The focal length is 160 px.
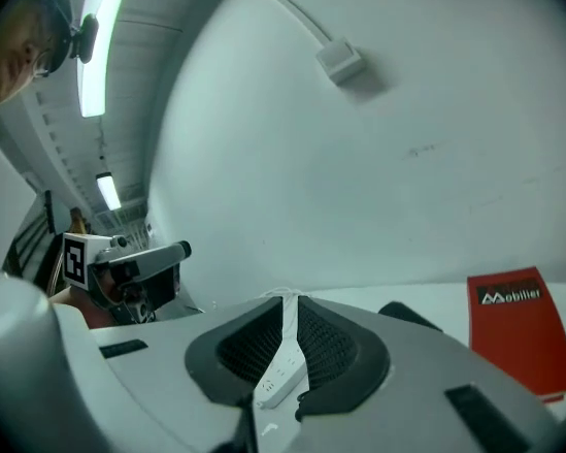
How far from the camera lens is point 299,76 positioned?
1.049 ft

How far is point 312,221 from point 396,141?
30.4cm

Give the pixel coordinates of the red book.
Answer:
(521, 329)

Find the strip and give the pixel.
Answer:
(283, 365)

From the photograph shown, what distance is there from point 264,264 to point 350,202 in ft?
1.509

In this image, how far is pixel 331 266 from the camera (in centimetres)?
47.7

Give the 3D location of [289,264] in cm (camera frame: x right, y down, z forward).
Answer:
(2.3, 14.7, 58.9)

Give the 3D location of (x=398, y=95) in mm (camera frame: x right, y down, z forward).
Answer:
(243, -277, 217)

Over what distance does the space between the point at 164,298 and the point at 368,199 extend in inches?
17.30

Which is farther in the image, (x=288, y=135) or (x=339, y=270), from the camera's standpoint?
(x=339, y=270)

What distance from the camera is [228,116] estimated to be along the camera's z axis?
519 millimetres

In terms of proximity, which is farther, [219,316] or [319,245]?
[319,245]

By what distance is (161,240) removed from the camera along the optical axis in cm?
213.0

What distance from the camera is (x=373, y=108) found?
0.854 ft

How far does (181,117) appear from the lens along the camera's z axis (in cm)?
73.6

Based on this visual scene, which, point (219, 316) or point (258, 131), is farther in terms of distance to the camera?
point (258, 131)

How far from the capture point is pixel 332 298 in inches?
17.62

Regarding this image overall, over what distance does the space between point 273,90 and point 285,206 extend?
372mm

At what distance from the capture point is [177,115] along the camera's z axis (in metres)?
0.764
